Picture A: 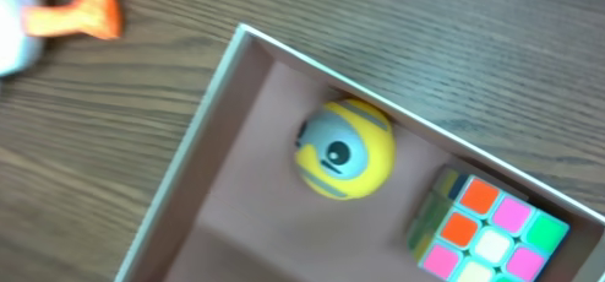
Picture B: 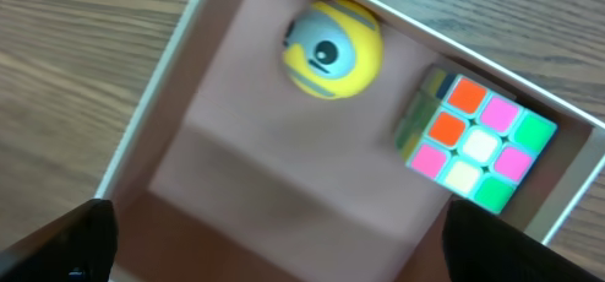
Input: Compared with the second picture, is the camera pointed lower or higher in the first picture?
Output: higher
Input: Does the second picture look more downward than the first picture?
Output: yes
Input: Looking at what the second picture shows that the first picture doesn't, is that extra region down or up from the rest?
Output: down
